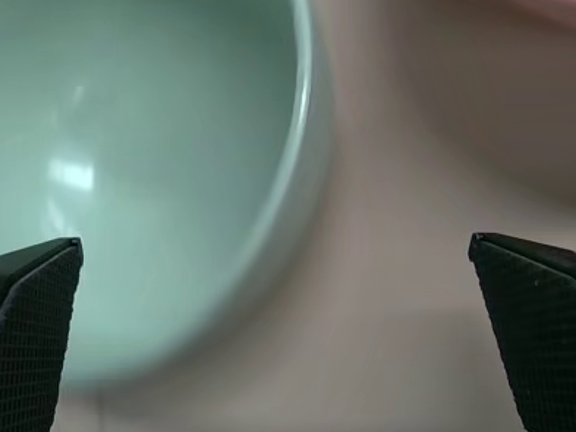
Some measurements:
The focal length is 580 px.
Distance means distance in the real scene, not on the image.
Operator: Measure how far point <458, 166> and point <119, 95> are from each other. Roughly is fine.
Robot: 12 cm
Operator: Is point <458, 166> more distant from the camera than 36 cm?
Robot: no
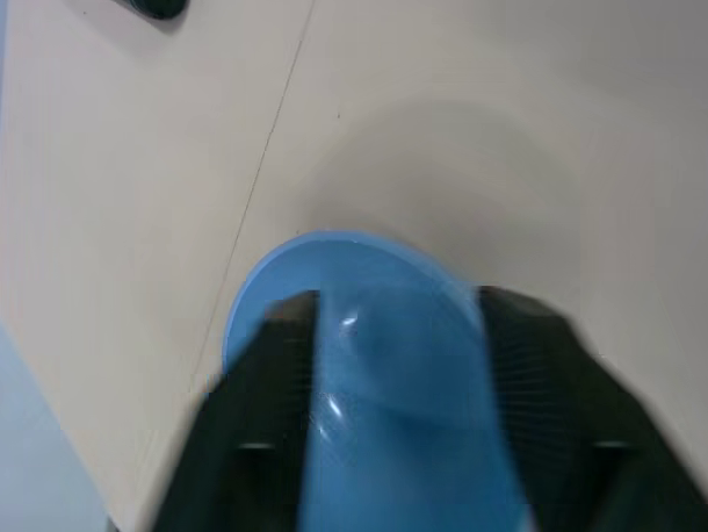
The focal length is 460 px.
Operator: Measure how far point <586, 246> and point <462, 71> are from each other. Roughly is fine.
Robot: 8 cm
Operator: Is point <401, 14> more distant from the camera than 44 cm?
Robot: no
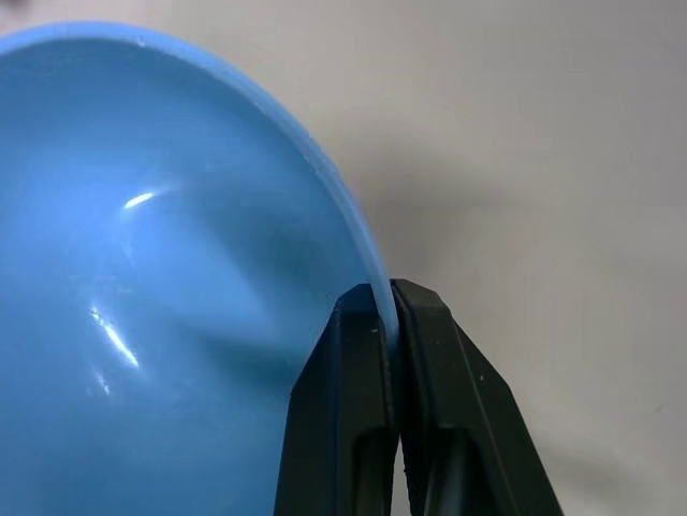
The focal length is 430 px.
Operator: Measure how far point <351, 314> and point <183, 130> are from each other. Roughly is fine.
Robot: 7 cm
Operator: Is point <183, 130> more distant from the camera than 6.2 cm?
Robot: yes
